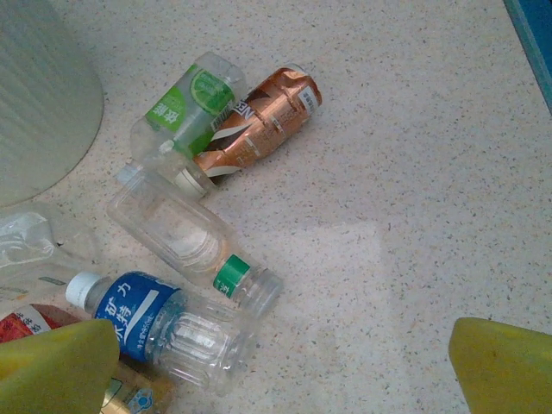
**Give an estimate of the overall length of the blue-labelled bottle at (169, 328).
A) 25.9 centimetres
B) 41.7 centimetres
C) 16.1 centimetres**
C)

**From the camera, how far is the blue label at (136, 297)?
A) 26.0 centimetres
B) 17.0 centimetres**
A)

